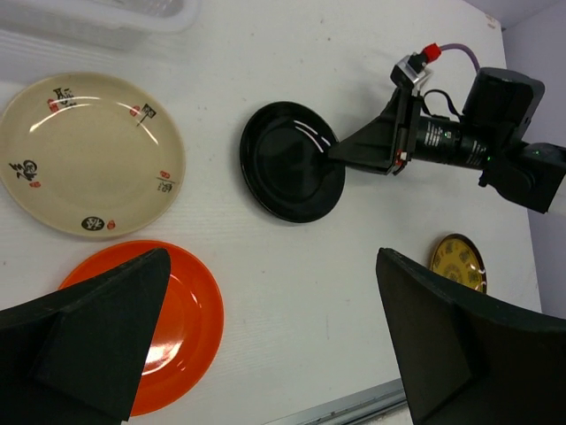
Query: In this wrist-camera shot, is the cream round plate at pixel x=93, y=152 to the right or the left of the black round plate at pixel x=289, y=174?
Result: Left
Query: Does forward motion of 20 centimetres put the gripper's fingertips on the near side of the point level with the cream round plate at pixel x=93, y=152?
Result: No
